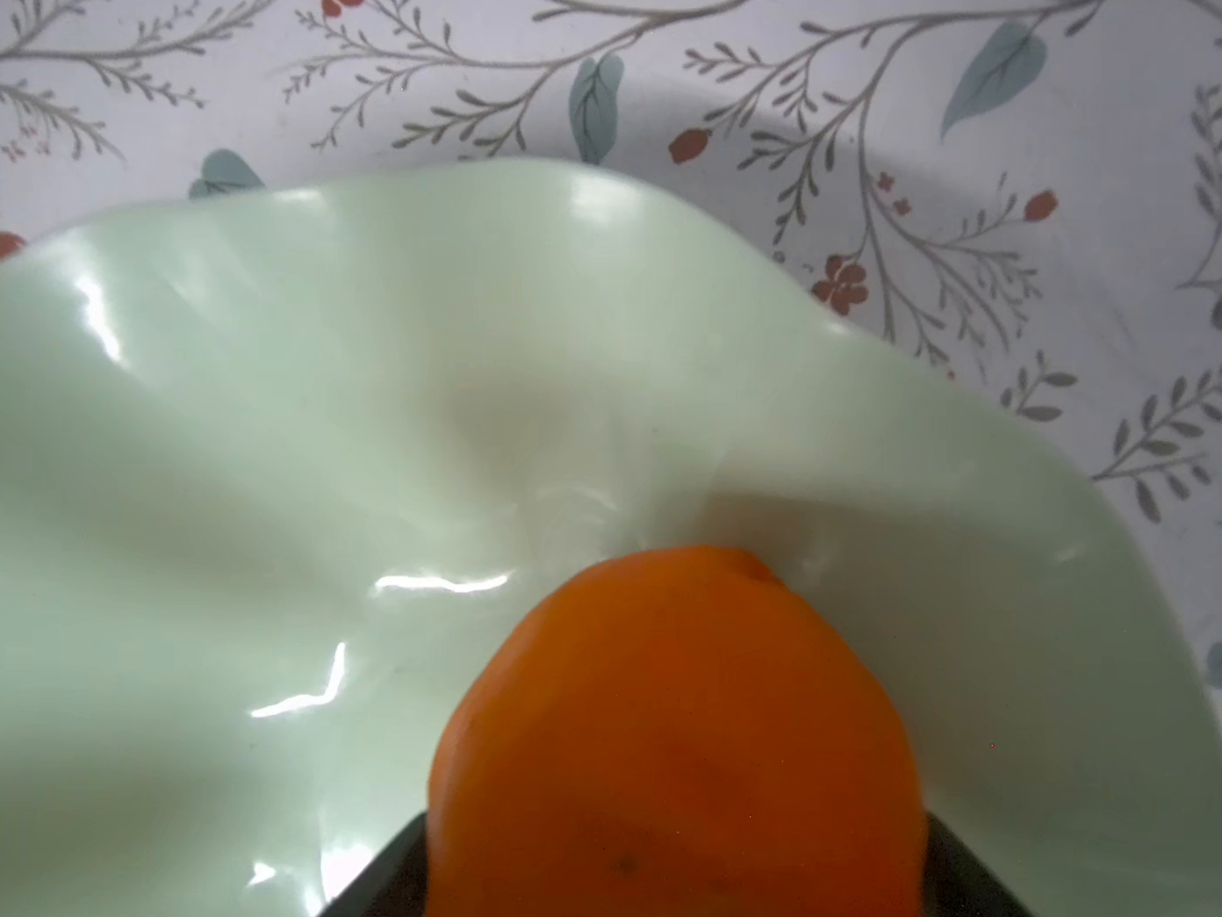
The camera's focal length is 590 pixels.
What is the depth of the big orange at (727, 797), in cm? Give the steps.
Real span ≈ 6.4 cm
Edges: (429, 797), (921, 797)
Apparent span = 921 − 429 = 492 px
Depth = focal length × real span ÷ apparent span = 590 × 6.4 ÷ 492 = 7.7 cm
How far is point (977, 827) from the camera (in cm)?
7.3
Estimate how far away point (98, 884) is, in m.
0.112
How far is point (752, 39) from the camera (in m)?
0.141
